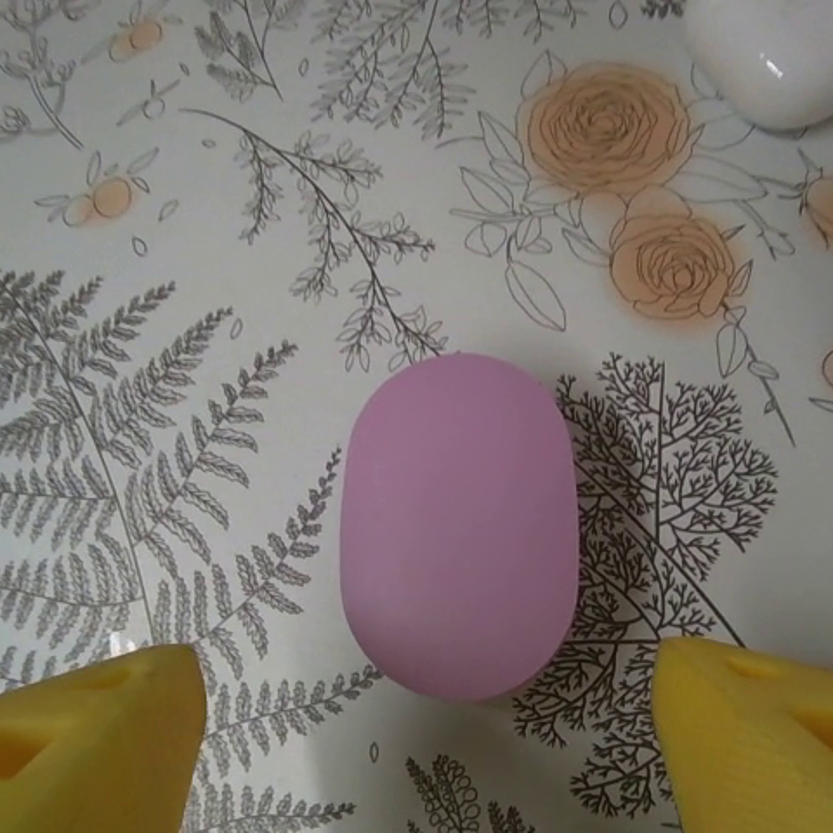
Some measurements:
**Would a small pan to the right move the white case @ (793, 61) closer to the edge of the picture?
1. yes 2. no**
2

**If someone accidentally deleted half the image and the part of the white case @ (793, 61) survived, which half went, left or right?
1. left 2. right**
1

